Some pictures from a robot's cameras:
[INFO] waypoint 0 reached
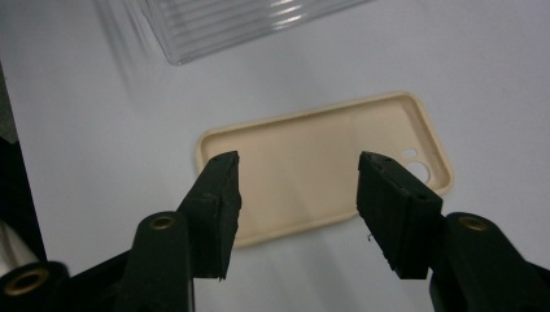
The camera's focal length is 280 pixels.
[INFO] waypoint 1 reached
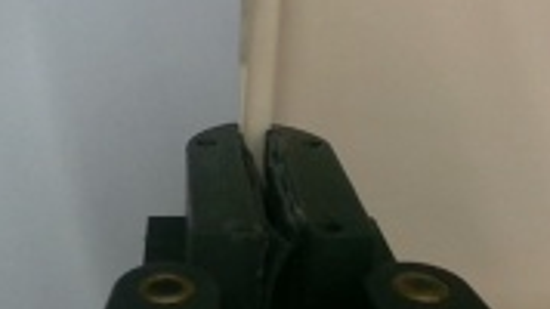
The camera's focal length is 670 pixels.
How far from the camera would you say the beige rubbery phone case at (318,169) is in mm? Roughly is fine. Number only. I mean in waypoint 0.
199

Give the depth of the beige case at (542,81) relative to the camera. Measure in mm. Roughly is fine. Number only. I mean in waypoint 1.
107

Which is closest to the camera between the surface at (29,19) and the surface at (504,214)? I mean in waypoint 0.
surface at (504,214)

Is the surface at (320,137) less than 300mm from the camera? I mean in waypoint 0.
yep

